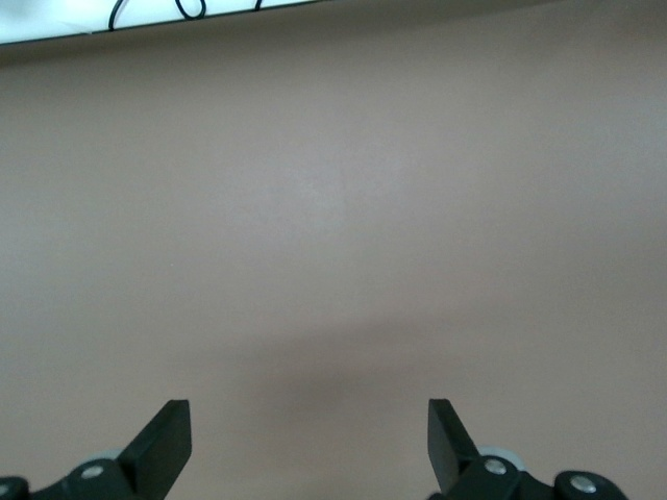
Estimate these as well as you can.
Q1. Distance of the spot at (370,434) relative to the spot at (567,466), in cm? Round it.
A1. 30

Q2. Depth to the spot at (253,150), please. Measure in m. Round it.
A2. 0.59

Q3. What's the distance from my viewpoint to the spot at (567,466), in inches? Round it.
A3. 24

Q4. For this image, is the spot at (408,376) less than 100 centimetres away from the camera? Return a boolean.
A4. true

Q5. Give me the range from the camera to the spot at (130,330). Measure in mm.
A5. 601

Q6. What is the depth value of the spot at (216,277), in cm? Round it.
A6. 60

